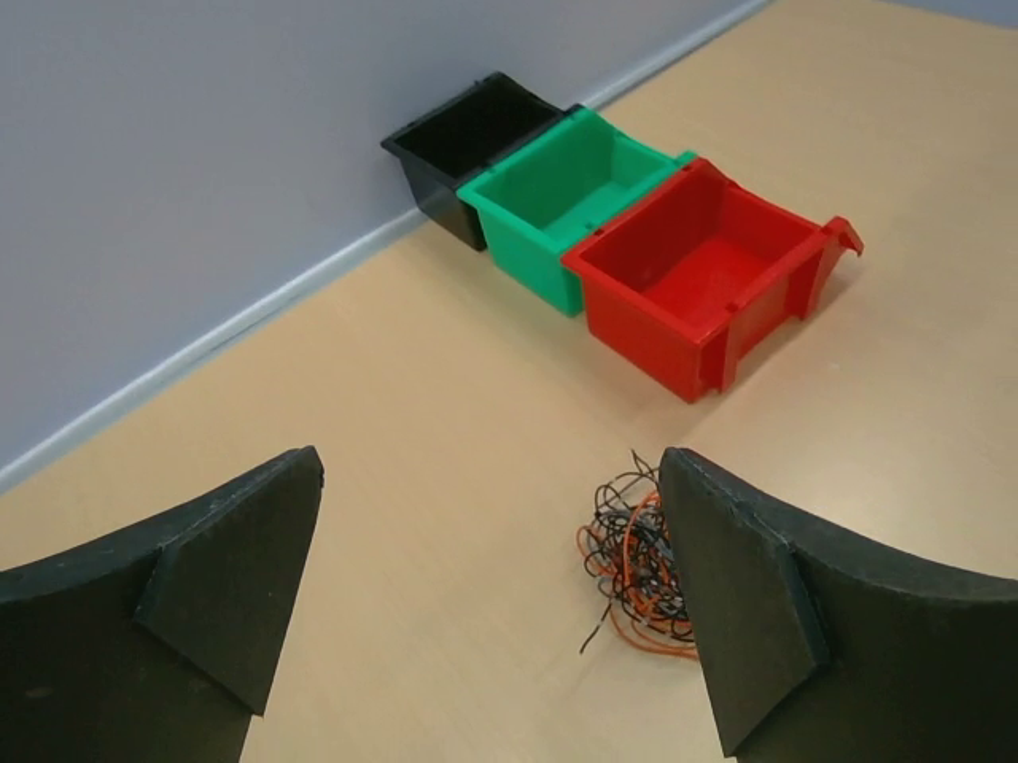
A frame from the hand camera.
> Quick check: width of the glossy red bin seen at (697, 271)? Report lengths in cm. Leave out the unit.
16.2
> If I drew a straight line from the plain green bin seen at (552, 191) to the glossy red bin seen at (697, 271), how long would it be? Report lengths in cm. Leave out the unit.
14.6
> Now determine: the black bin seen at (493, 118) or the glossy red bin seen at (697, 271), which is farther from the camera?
black bin
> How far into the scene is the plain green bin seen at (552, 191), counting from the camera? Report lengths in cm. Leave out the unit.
54.1
